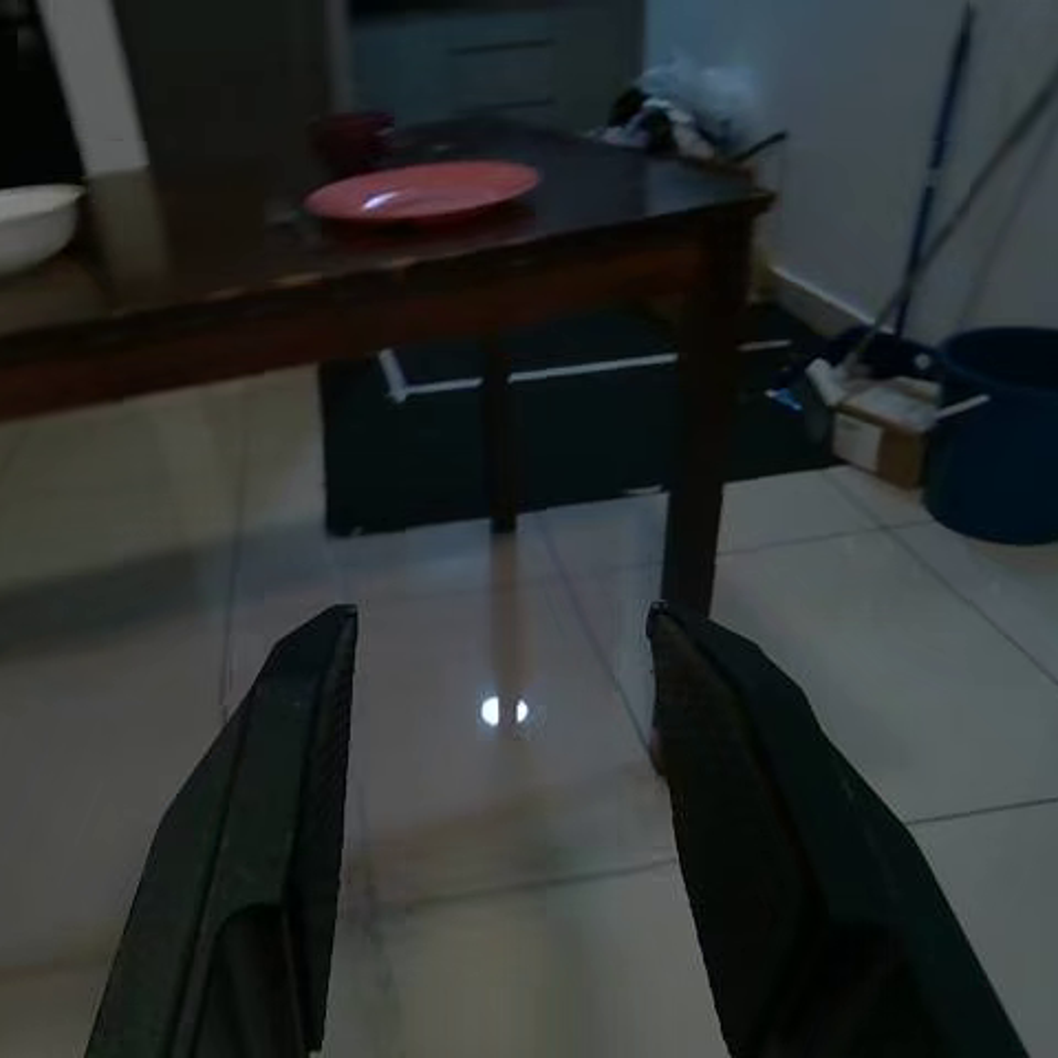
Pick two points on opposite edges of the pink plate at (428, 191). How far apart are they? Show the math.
True size ≈ 20.0 cm
Edges: (308, 207), (539, 178)
Size in the image = sqrt((539 - 308)^2 + (207 - 178)^2) = 233 px
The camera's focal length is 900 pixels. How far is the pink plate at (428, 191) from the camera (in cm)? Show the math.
Distance from the camera = focal length * true size / size in the image = 900 * 20.0 / 233 = 77.3 cm
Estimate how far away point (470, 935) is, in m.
0.882
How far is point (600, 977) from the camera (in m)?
0.828
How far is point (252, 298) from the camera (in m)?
0.617
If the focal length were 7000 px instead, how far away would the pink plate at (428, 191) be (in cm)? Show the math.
Distance from the camera = focal length * true size / size in the image = 7000 * 20.0 / 233 = 600.9 cm
